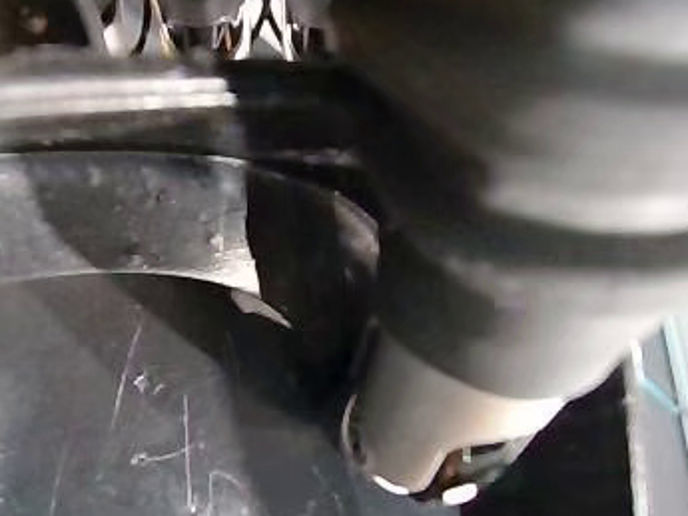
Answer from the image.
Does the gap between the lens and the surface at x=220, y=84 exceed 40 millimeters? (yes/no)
Yes.
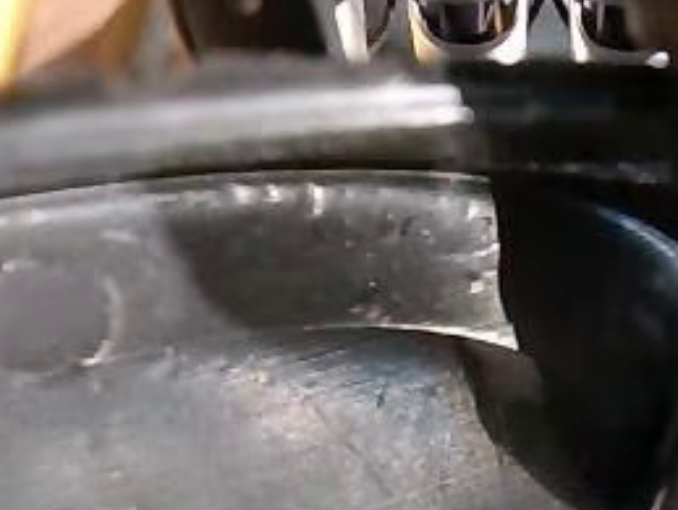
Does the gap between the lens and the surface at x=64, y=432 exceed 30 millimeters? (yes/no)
Yes.
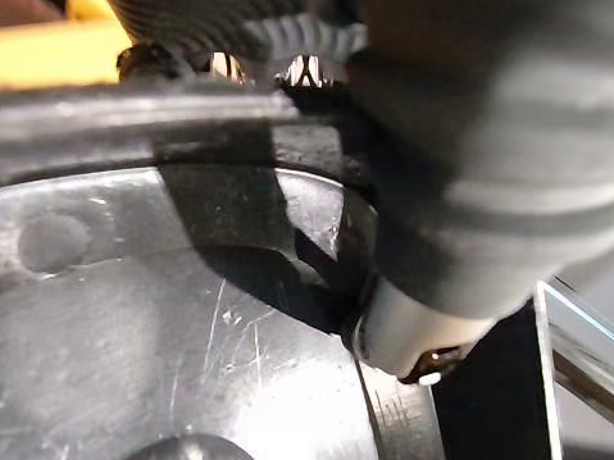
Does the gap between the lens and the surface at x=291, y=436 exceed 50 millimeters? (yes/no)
Yes.
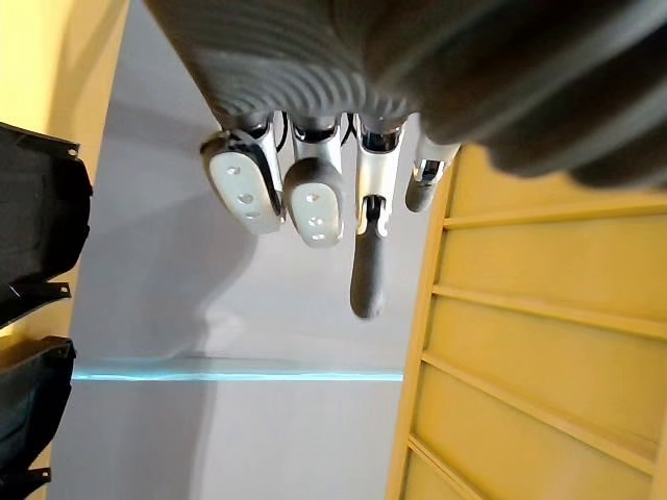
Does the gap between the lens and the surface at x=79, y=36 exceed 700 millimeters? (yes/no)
No.
